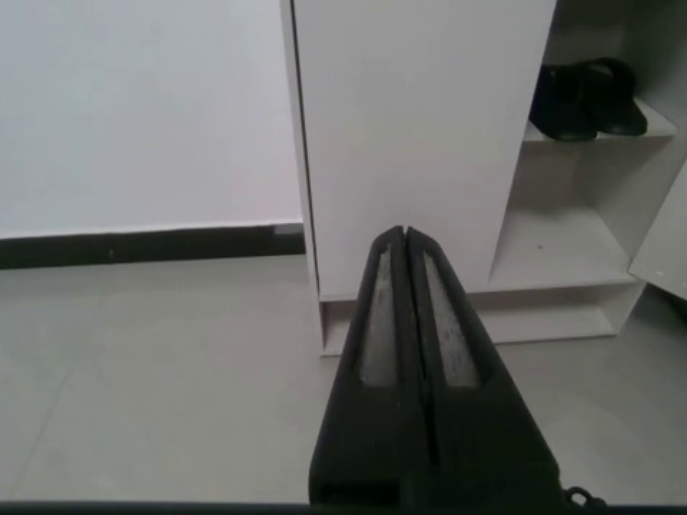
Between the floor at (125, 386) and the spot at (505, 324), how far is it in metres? 0.542
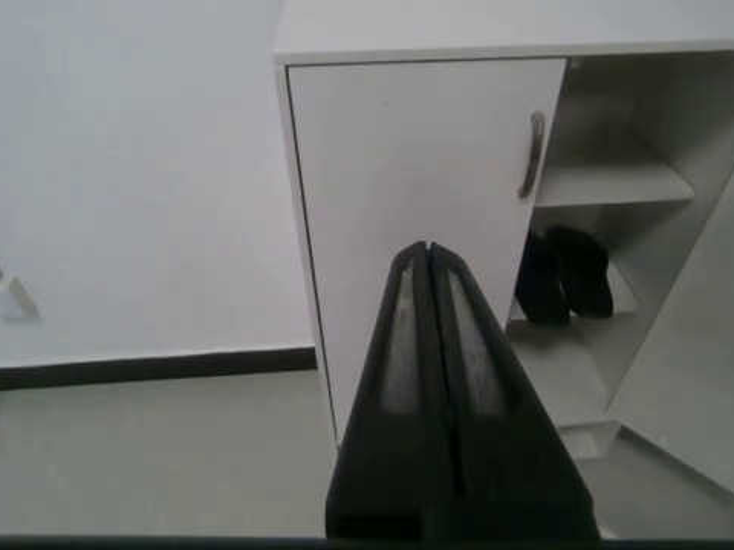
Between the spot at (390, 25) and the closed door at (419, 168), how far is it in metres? 0.112
